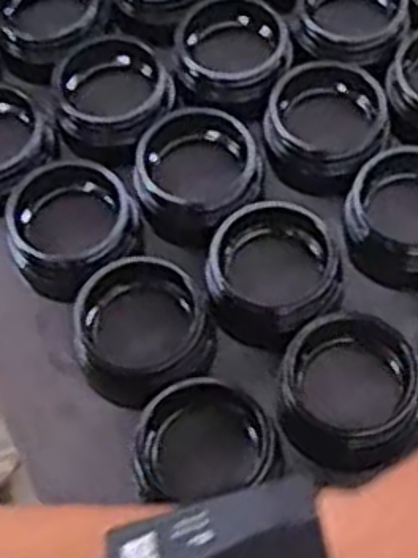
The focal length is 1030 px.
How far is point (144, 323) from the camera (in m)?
0.470
